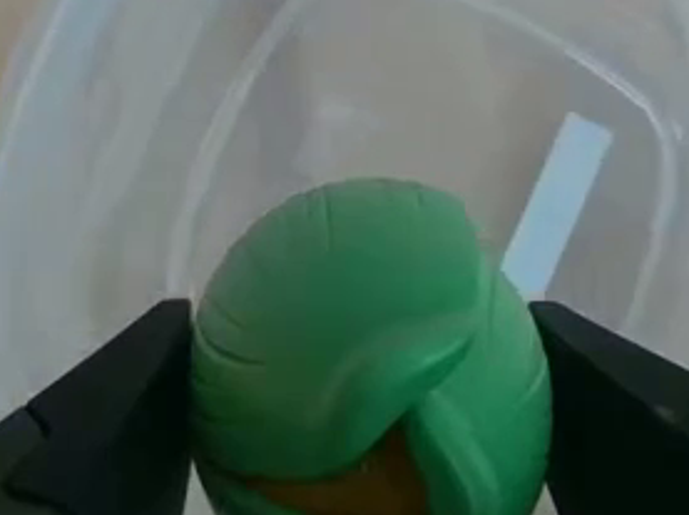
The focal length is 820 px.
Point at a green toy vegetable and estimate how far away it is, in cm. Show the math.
Pixel: (369, 374)
Edge pixels: (195, 414), (548, 414)
Size in the image = 548 − 195 = 353 px
Physical size ≈ 3.7 cm
Distance = focal length × physical size / size in the image = 820 × 3.7 / 353 = 8.6 cm
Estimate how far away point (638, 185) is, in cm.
19.4
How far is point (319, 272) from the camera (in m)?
0.09
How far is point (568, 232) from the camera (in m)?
0.19
